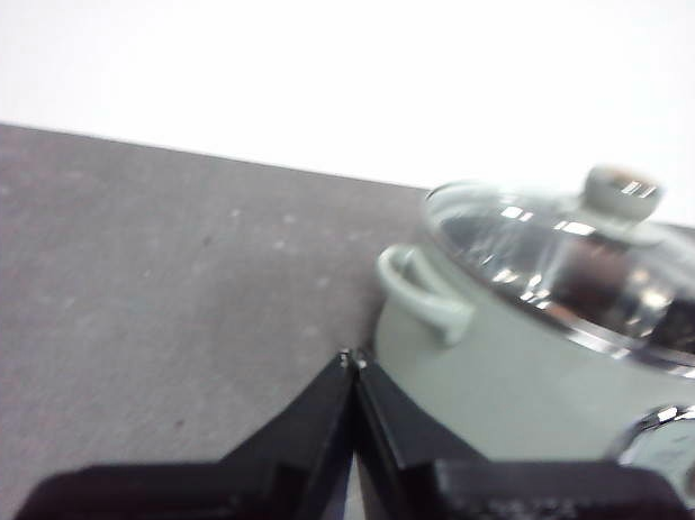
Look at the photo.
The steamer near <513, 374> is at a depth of eleven inches.
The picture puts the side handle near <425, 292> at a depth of twelve inches.
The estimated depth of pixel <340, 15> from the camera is twenty-eight inches.
